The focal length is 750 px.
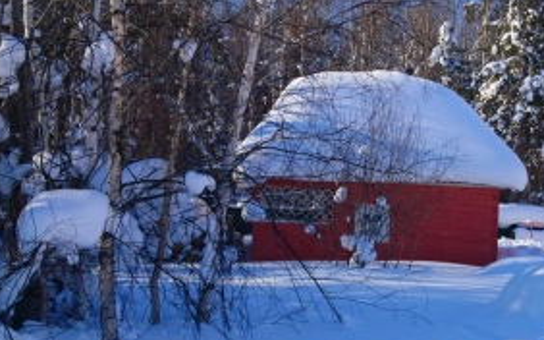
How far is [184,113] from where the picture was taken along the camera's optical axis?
689cm

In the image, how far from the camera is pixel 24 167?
6.41 m

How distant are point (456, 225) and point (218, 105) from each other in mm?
10484

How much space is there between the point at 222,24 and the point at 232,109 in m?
1.53

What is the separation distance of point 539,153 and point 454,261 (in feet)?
51.6

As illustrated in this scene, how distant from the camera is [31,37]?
6347mm

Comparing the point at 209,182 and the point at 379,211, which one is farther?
the point at 379,211

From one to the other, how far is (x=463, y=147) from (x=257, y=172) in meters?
10.6

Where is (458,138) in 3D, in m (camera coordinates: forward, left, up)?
(17.15, -4.35, 0.75)

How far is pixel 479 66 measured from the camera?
35.1 metres

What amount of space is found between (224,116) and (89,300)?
225 centimetres

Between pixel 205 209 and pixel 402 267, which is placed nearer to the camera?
pixel 205 209

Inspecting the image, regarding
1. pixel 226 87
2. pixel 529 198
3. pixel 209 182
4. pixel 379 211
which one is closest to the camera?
pixel 209 182

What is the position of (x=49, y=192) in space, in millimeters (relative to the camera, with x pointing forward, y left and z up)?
(5679, 1591, -166)

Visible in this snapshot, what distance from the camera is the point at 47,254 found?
610 centimetres

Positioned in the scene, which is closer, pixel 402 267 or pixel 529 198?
pixel 402 267

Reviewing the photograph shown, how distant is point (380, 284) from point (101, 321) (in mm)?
4428

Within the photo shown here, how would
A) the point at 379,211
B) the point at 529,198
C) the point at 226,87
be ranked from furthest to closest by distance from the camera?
the point at 529,198, the point at 379,211, the point at 226,87

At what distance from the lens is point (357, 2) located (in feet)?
24.3

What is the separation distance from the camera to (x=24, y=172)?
6.37 metres

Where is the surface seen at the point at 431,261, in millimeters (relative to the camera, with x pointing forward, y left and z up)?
(16022, -3480, -2002)

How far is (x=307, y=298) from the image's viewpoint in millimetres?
8587

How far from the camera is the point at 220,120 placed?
780 cm
